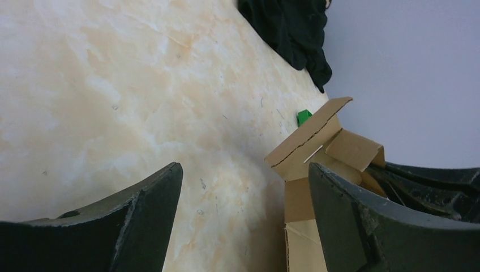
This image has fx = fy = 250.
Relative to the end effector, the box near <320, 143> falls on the right.
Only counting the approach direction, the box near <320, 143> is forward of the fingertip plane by 8.0 cm.
